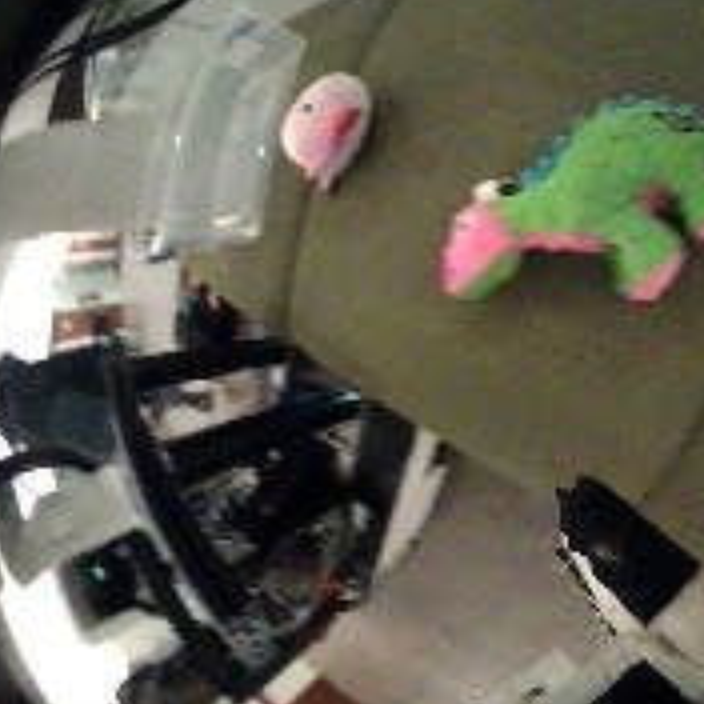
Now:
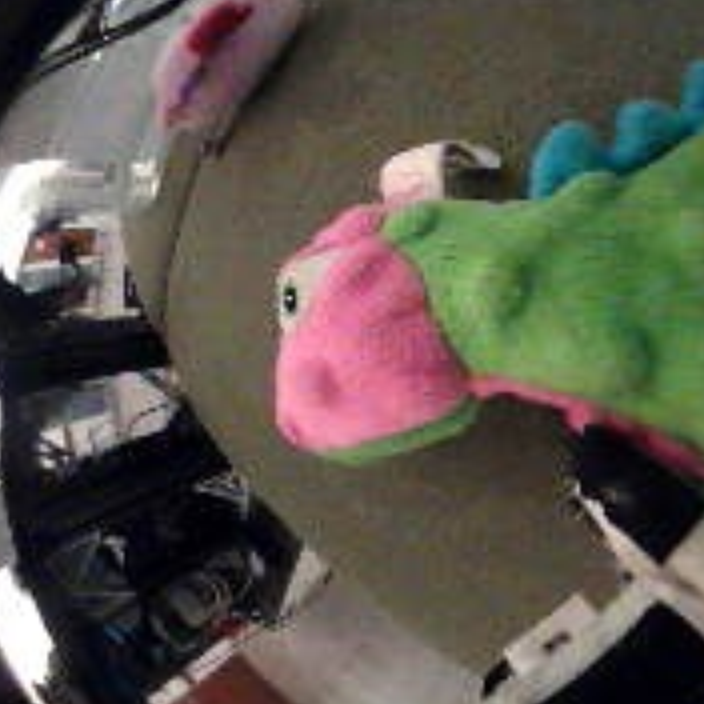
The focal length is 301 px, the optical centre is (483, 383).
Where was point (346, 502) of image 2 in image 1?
[458, 363]
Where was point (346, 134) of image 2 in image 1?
[431, 178]
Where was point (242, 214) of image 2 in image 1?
[368, 226]
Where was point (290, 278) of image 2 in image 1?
[460, 222]
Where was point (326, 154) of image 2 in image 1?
[422, 189]
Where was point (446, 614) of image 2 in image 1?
[524, 425]
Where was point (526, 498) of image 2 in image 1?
[551, 319]
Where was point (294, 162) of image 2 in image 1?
[402, 194]
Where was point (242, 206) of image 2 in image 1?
[367, 222]
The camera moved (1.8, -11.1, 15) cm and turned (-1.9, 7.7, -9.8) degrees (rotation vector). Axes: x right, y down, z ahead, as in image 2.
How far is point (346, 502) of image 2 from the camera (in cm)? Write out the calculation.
Same point in image 1: (458, 363)
Lens distortion: too large to triangulate
Estimated depth ≈ 16.4 cm
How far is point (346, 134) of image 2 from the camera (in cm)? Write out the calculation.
Same point in image 1: (431, 178)
Lens distortion: too large to triangulate
Estimated depth ≈ 11.7 cm
